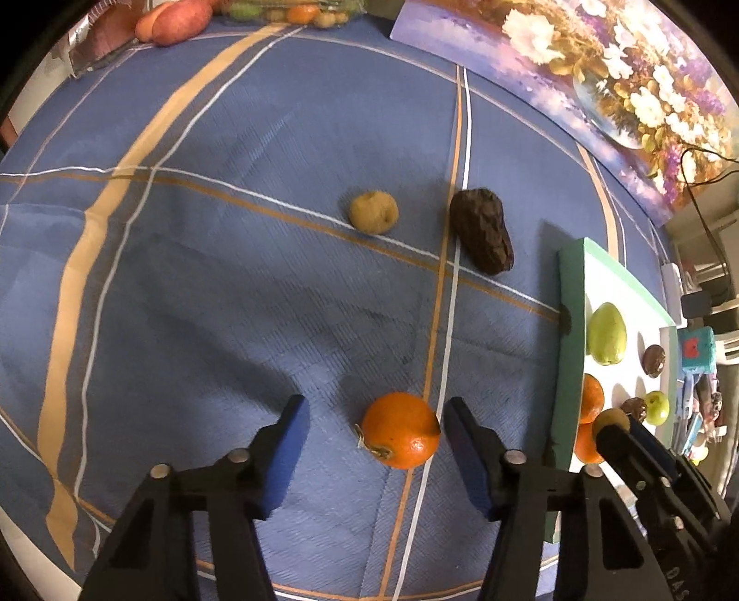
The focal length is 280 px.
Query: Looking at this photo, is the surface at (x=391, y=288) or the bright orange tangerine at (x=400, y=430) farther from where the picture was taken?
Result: Probably the surface at (x=391, y=288).
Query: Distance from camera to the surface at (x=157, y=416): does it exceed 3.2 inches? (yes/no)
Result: yes
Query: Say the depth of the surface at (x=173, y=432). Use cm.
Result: About 10.8 centimeters.
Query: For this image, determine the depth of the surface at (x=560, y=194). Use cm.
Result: Its depth is about 21.2 centimeters.
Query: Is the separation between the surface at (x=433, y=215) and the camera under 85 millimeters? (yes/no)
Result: no
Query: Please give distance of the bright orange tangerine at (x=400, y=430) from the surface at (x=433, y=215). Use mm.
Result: The distance is about 129 millimeters.
